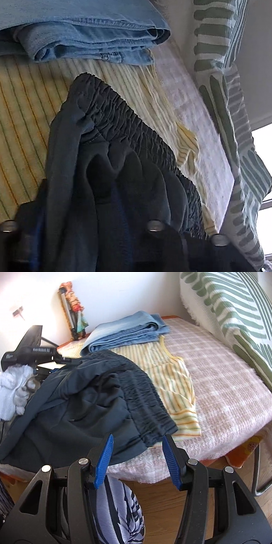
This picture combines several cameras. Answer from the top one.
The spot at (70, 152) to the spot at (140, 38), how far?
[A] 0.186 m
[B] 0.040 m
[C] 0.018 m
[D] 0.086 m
A
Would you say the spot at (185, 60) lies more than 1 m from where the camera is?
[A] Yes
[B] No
B
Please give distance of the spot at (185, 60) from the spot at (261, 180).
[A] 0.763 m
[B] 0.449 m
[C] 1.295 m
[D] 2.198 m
A
